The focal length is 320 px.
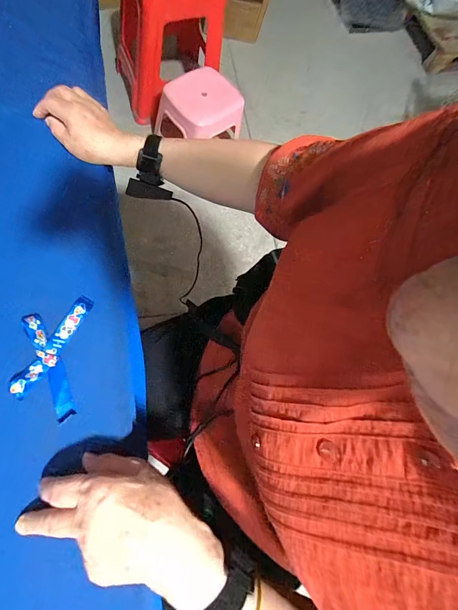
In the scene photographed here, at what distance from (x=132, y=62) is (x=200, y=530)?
146.8 cm

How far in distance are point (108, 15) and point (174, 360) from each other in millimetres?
1780

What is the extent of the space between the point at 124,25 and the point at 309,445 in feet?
4.688

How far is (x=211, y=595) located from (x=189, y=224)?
1049 mm

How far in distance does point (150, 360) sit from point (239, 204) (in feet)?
0.988

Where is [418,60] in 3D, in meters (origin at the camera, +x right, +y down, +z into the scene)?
(1.021, -1.397, 1.781)

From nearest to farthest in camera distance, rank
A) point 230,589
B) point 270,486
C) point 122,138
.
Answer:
point 270,486 < point 230,589 < point 122,138

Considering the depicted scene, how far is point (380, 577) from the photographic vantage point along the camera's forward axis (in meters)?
0.230

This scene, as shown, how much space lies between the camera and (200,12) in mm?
987

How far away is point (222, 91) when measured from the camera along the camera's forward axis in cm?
106.4

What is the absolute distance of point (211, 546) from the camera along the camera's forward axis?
1.018 feet

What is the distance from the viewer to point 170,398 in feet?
1.811

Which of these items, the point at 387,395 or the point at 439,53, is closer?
the point at 387,395

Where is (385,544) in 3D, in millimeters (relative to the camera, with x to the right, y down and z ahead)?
(81, 128, 229)

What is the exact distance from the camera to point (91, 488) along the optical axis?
11.92 inches

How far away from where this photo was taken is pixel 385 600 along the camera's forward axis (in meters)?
0.228

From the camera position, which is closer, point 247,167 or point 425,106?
point 247,167

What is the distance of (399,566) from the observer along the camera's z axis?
22.5 centimetres

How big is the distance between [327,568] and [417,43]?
2406 mm

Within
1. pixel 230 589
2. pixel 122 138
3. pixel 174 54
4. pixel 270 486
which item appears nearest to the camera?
pixel 270 486

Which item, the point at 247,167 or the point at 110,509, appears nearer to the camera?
the point at 110,509

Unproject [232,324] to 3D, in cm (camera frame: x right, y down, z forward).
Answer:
(-0.5, 1.8, 50.7)

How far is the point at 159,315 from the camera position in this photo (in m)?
1.112
